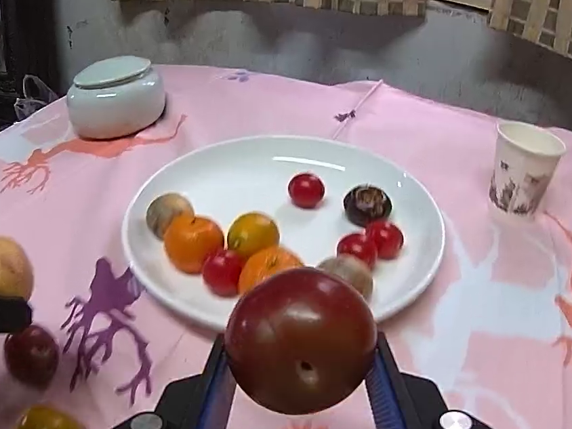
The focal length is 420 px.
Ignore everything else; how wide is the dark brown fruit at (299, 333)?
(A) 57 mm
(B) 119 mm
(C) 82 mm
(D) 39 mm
D
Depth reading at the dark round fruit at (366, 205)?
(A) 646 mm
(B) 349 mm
B
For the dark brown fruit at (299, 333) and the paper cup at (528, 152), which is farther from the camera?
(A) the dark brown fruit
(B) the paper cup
B
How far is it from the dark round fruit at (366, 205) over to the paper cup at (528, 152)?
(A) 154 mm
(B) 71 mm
A
